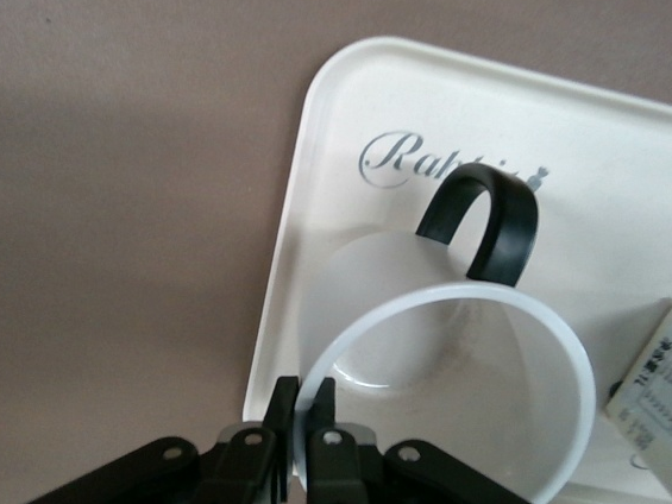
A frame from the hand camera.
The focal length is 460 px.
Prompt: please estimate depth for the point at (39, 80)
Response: 20.4 cm

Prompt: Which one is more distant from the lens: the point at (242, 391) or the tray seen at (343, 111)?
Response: The point at (242, 391)

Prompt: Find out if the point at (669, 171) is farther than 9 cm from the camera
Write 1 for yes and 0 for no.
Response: 1

